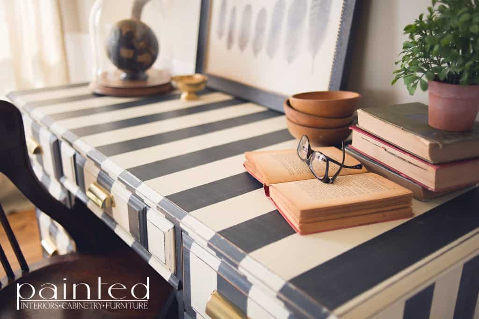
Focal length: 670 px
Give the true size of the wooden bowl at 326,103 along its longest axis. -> 127 mm.
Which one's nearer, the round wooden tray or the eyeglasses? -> The eyeglasses.
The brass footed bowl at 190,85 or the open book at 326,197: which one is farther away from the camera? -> The brass footed bowl.
